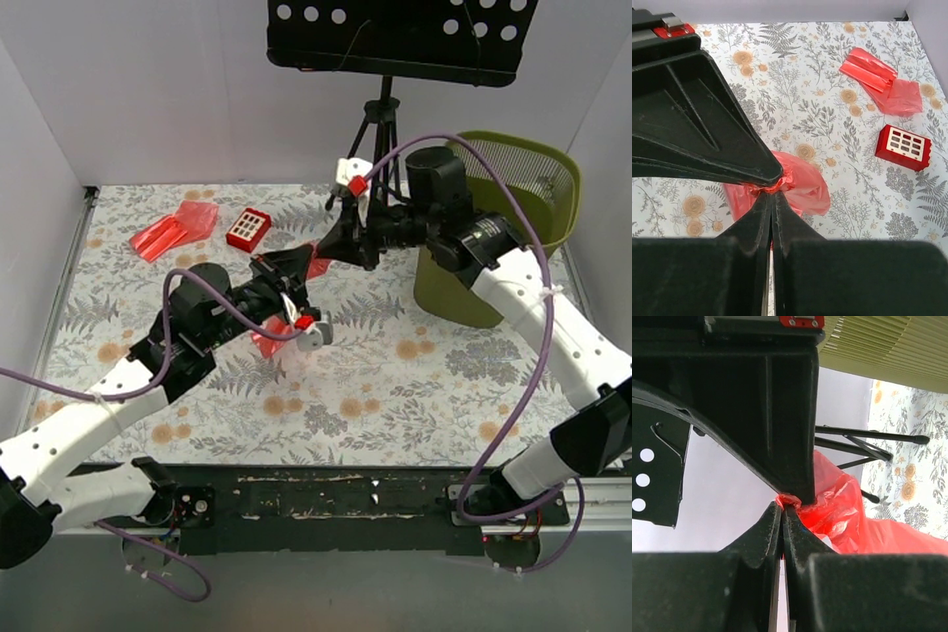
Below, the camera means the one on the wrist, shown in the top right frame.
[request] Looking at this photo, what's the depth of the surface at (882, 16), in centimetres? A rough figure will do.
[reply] ~78 centimetres
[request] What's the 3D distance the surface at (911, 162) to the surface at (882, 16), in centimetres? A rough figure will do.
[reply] ~50 centimetres
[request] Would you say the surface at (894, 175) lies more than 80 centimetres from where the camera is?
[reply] no
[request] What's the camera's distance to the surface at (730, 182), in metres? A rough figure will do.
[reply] ~0.14 metres
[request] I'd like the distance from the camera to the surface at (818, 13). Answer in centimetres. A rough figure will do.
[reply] ~73 centimetres
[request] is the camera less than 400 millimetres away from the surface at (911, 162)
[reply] no
